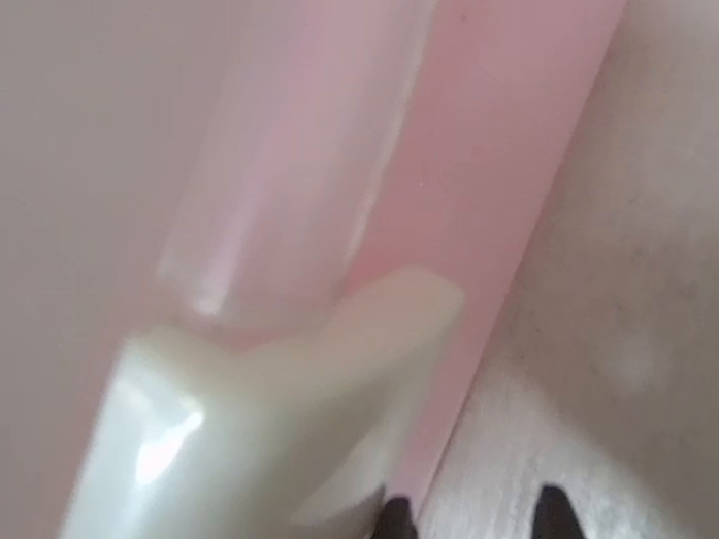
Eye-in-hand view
- lens-to-spot at pixel (620, 402) distance: 12cm
- camera range to the spot at pixel (508, 370): 13cm
- the spot at pixel (586, 166) range from camera: 12cm
- viewer distance to the spot at pixel (698, 293): 11cm
